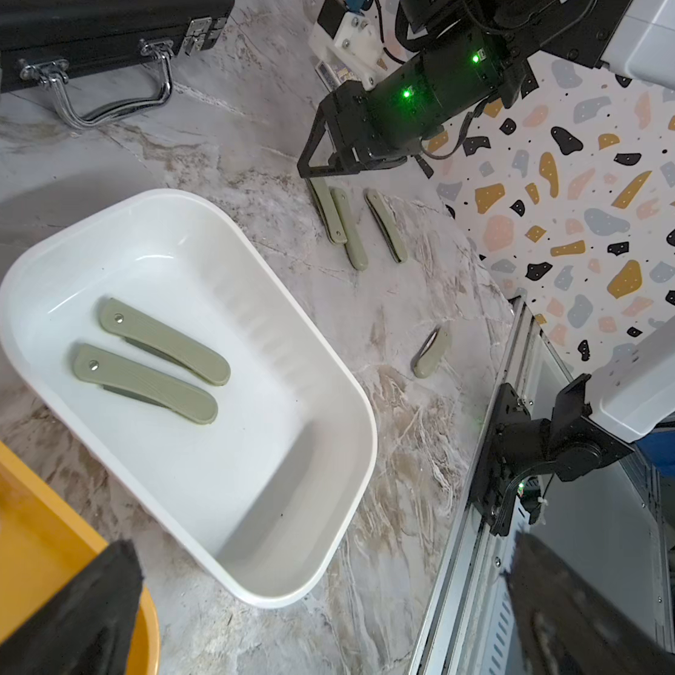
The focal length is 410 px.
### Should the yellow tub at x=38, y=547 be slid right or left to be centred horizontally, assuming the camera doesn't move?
right

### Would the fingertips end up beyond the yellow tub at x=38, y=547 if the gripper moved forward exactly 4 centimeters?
no

